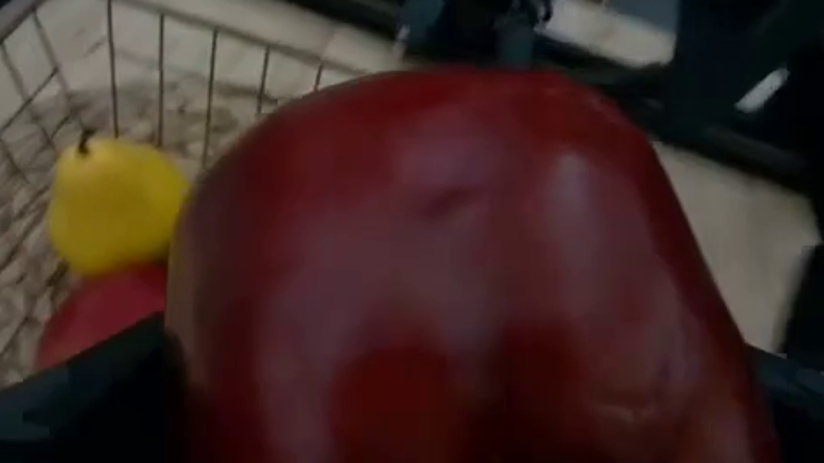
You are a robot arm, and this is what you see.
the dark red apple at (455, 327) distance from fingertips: 5 cm
